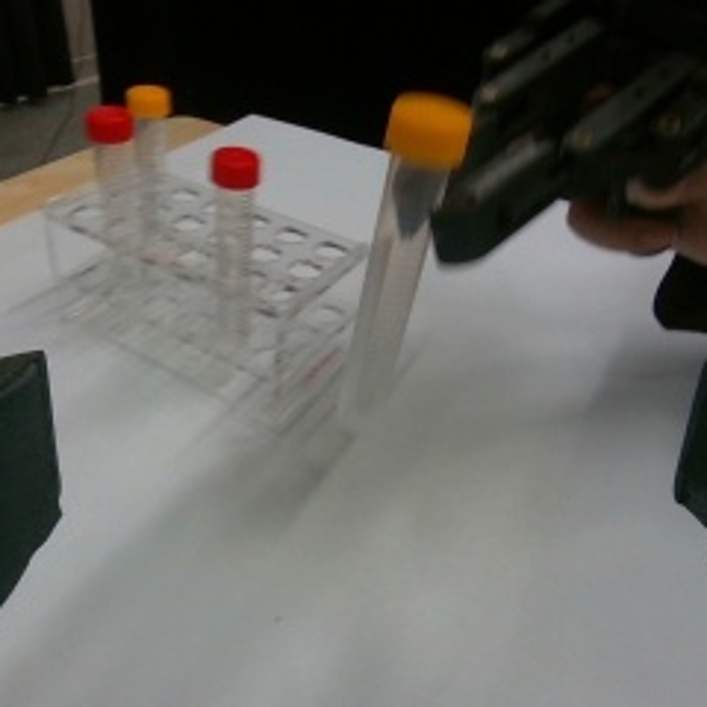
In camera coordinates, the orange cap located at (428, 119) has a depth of 160 millimeters.
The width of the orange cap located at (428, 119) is 20 millimeters.
